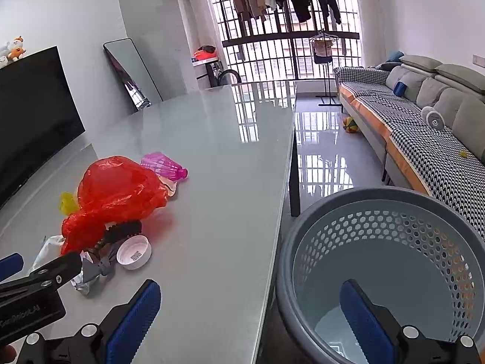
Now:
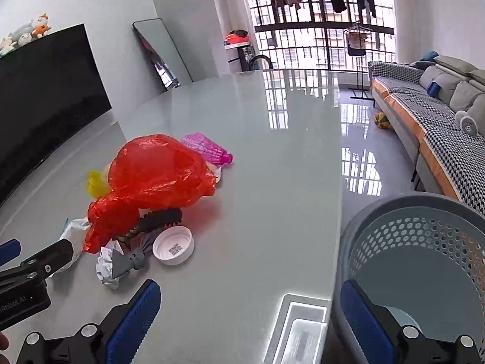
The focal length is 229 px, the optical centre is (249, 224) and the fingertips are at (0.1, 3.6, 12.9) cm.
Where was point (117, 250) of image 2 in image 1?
[87, 260]
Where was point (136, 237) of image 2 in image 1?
[103, 248]
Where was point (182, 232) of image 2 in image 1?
[142, 240]
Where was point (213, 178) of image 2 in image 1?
[165, 191]
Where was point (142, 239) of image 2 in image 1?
[108, 249]
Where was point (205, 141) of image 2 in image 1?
[163, 158]
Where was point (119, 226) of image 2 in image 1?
[88, 239]
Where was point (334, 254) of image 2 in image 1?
[272, 251]
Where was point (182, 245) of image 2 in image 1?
[141, 252]
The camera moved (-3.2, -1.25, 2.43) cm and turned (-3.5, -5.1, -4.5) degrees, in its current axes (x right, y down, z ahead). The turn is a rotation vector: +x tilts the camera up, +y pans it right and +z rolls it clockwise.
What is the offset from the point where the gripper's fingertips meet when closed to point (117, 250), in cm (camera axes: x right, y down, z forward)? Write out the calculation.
Match in image 1: (87, 260)
Lens distortion: significant, but it mostly cancels in the depth
Corrected for the turn = (87, 260) rotated by (3.5, 5.1, 4.5) degrees = (115, 233)
Parallax in y = 233 - 250 = -17 px
Pixels from centre = 233 - 224 = 9 px
Depth = (focal length * move down - pixels from centre * move ahead) / parallax = (229 * (-1.25) - 9 * 2.43) / (-17) = (-286.25 - 21.87) / (-17) = -308.12 / (-17) = 18.1 cm
Right of the camera ≈ -11.9 cm
Down from the camera ≈ 2.4 cm
From the fingertips = (right, down, depth) - fingertips = (-11.9, 2.4, 18.1) - (0.1, 3.6, 12.9) = (-12.0, -1.2, 5.2) cm
Is that point where the fingertips would close? no
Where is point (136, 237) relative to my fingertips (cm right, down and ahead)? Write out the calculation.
Match in image 1: (103, 248)
Lens distortion: too large to triangulate
Depth by eye ≈ 22.2 cm
Right of the camera ≈ -12.1 cm
Down from the camera ≈ 1.4 cm
From the fingertips = (right, down, depth) - fingertips = (-12.1, 1.4, 22.2) - (0.1, 3.6, 12.9) = (-12.2, -2.2, 9.3) cm
Is that point where the fingertips would close? no
